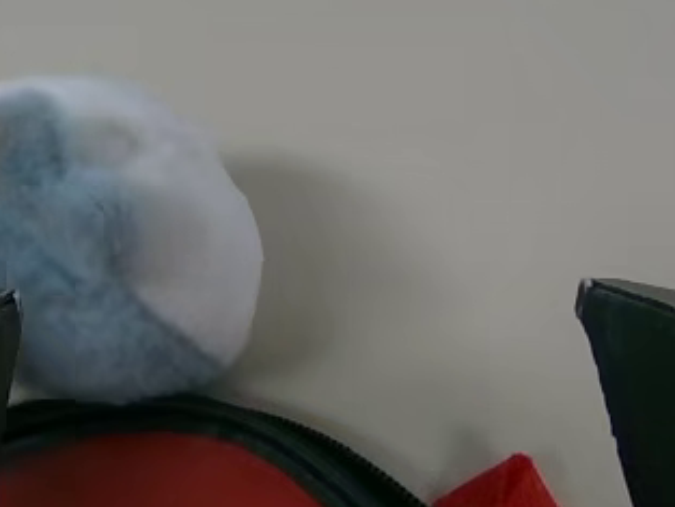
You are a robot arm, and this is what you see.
What depth does the camera see pixel (46, 283) at? Answer: 14.9 centimetres.
what is distance of pixel (643, 313) to the camera Answer: 9.5 centimetres or so.
Which of these two is further from the camera: pixel (632, 434), pixel (460, 471)? Answer: pixel (460, 471)
Which of pixel (158, 329) and pixel (671, 464) is the camera farther from? Answer: It's pixel (158, 329).
Estimate the distance between the camera and pixel (164, 210). Answer: The camera is 15.7 centimetres from pixel (164, 210).
